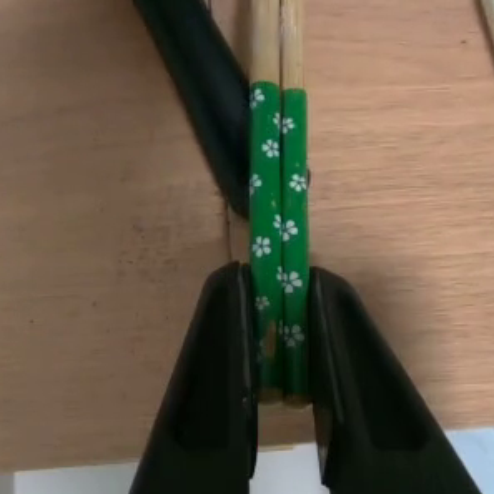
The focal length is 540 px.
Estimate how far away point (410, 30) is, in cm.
14.8
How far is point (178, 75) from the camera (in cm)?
13.4
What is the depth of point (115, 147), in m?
0.136
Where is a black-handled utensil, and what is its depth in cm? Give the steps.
Pixel: (190, 83)
Endpoints: (184, 112), (246, 83)
Size in the image = √((246 − 184)² + (112 − 83)²) = 68 px
Real size ≈ 1.7 cm
Distance from the camera = focal length × real size / size in the image = 540 × 1.7 / 68 = 13.5 cm
